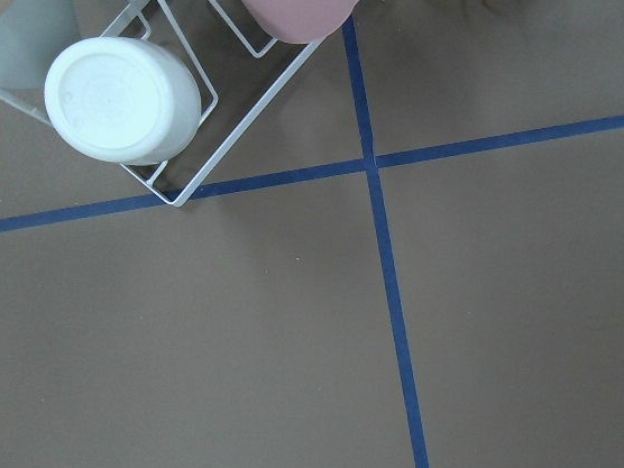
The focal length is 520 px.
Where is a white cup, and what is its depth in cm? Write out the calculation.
Position in the image: (122, 98)
Opposite edges: (45, 95), (200, 106)
Span in the image = √((200 − 45)² + (106 − 95)²) = 155 px
Real span ≈ 7.9 cm
Distance from the camera = focal length × real span ÷ span in the image = 520 × 7.9 ÷ 155 = 26.5 cm
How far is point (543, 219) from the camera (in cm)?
39.9
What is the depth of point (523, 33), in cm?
40.6
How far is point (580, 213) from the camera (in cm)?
39.9
